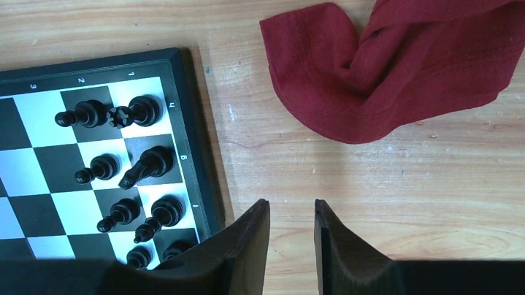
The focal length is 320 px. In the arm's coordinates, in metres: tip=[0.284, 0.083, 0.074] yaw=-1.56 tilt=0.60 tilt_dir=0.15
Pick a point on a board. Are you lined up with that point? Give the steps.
Board: pixel (52, 208)
Going straight down, the gripper lands at: (303, 172)
Offset right in the picture ≈ -0.169 m
Offset up in the picture ≈ -0.025 m
Picture right, in the arm's axes = (cos(yaw), sin(yaw)) = (cos(-1.56), sin(-1.56)) = (0.011, -1.000)
Picture up, in the arm's axes = (-sin(yaw), cos(yaw)) = (1.000, 0.011)
Move = offset right · picture right + offset up · picture up = -0.169 · (0.011, -1.000) + (-0.025) · (1.000, 0.011) = (-0.027, 0.169) m
New position = tip + move = (0.284, 0.083) + (-0.027, 0.169) = (0.257, 0.252) m
Length of the move = √((-0.027)² + 0.169²) = 0.171 m
Lined up (within 0.02 m)? 0.171 ≥ 0.02, so no
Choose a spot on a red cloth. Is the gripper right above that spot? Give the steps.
Red cloth: pixel (374, 69)
Going straight down, the gripper lands at: (303, 172)
Offset right in the picture ≈ 0.037 m
Offset up in the picture ≈ 0.063 m
Picture right, in the arm's axes = (cos(yaw), sin(yaw)) = (cos(-1.56), sin(-1.56)) = (0.011, -1.000)
Picture up, in the arm's axes = (-sin(yaw), cos(yaw)) = (1.000, 0.011)
Move = offset right · picture right + offset up · picture up = 0.037 · (0.011, -1.000) + 0.063 · (1.000, 0.011) = (0.063, -0.036) m
New position = tip + move = (0.284, 0.083) + (0.063, -0.036) = (0.347, 0.047) m
Length of the move = √(0.063² + (-0.036)²) = 0.073 m
Lined up (within 0.02 m)? 0.073 ≥ 0.02, so no
